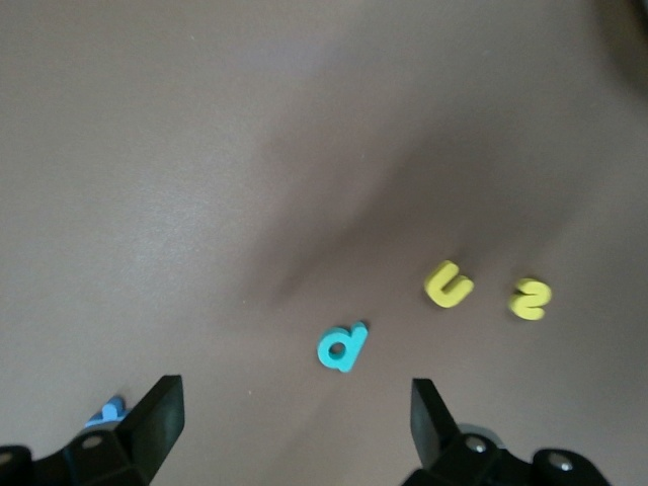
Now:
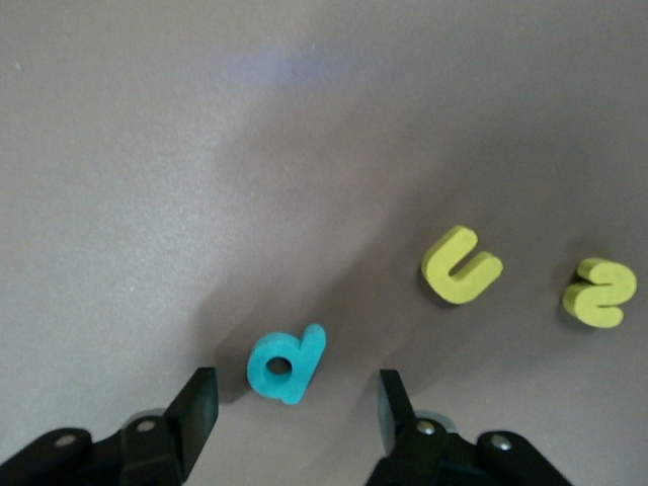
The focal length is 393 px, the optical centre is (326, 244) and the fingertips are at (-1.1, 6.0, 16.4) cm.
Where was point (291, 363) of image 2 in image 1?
[346, 346]
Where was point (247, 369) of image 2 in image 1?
[318, 349]
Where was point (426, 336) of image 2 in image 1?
[428, 328]
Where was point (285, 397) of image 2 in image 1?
[341, 367]
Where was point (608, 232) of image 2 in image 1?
[534, 262]
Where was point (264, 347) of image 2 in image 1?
[329, 336]
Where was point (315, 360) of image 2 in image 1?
[360, 344]
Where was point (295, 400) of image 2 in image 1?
[347, 369]
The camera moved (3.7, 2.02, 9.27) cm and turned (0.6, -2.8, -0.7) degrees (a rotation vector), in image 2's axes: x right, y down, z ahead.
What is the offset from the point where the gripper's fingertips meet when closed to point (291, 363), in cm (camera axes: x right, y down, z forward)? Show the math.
In image 1: (346, 346)
Lens distortion: small
Without the rotation = (346, 346) rotated by (-0.6, 2.8, 0.7) degrees = (364, 351)
Parallax in x = 364 - 291 = 73 px
Pixels from centre = 364 - 326 = 38 px
Depth = (focal length * move right - pixels from centre * move ahead) / parallax = (393 * 3.7 - 38 * 9.27) / 73 = (1454.1 - 352.26) / 73 = 1101.84 / 73 = 15.1 cm
Right of the camera = (x - centre x) * depth / focal length = (291 - 326) * 15.1 / 393 = -1.3 cm
Down from the camera = (y - centre y) * depth / focal length = (363 - 244) * 15.1 / 393 = 4.6 cm
Offset = (right, down, depth) - fingertips = (-1.3, 4.6, 15.1) - (-1.1, 6.0, 16.4) = (-0.2, -1.4, -1.3) cm
Between the fingers? maybe
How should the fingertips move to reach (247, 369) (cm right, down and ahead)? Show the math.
In image 1: (318, 349)
Lens distortion: small
Without the rotation = (318, 349) rotated by (-0.6, 2.8, 0.7) degrees = (336, 353)
Parallax in x = 336 - 247 = 89 px
Pixels from centre = 336 - 326 = 10 px
Depth = (focal length * move right - pixels from centre * move ahead) / parallax = (393 * 3.7 - 10 * 9.27) / 89 = (1454.1 - 92.7) / 89 = 1361.4 / 89 = 15.3 cm
Right of the camera = (x - centre x) * depth / focal length = (247 - 326) * 15.3 / 393 = -3.1 cm
Down from the camera = (y - centre y) * depth / focal length = (369 - 244) * 15.3 / 393 = 4.9 cm
Offset = (right, down, depth) - fingertips = (-3.1, 4.9, 15.3) - (-1.1, 6.0, 16.4) = (-2.0, -1.1, -1.1) cm
Between the fingers? maybe
